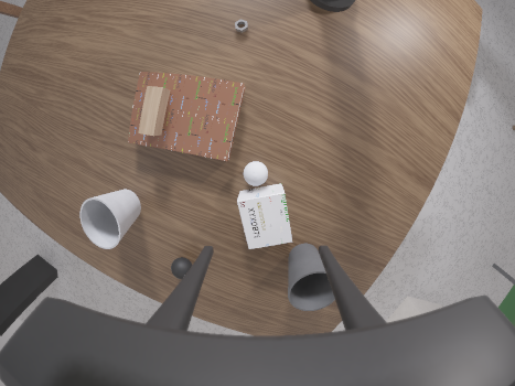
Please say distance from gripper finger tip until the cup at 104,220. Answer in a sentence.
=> Measured from the fingertips, the cup at 104,220 is 0.368 m away.
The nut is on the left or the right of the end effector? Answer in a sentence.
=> To center on the nut, the arm must translate left.
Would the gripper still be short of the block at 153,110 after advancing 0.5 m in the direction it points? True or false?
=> False
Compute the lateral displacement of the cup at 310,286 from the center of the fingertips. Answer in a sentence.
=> Measured left/right from the fingertips, the cup at 310,286 sits 0.079 m to the right.
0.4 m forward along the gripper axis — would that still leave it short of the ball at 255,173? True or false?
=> False
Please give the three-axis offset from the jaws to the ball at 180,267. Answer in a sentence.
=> From the current fingertip position, the ball at 180,267 is reached by moving 0.152 m to the left, 0.181 m down and 0.213 m forward.
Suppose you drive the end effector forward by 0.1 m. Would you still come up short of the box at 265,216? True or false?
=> True
